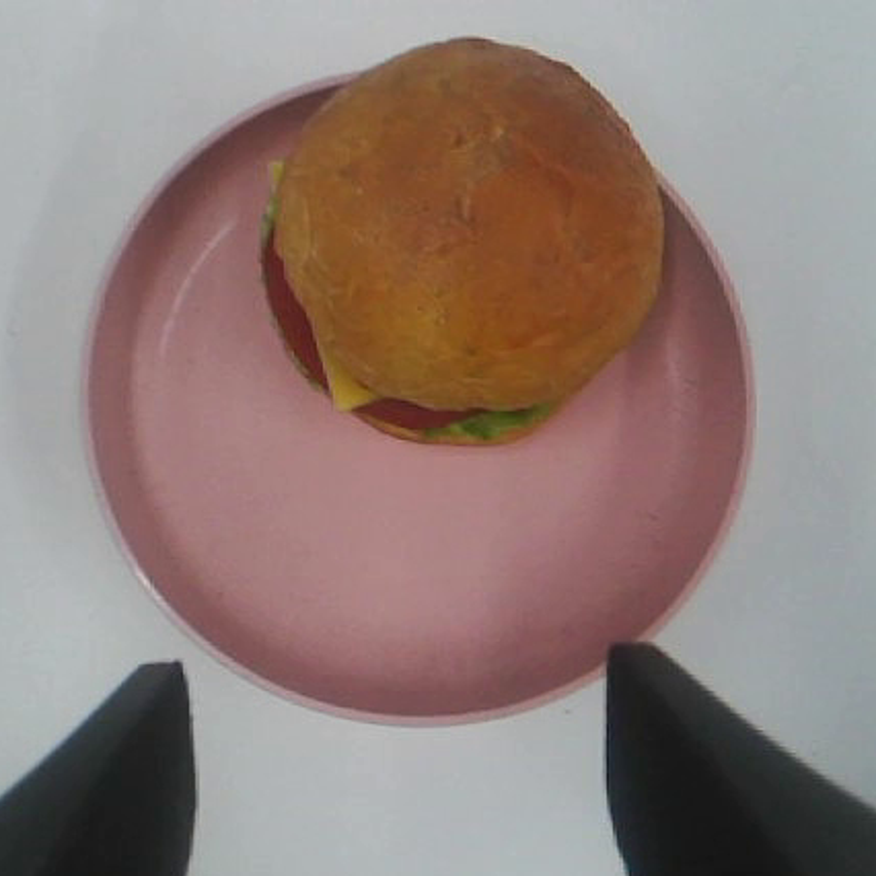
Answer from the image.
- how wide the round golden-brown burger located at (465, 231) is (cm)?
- approx. 11.4 centimeters
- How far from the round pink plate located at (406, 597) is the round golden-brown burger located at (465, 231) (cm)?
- approx. 13.1 centimeters
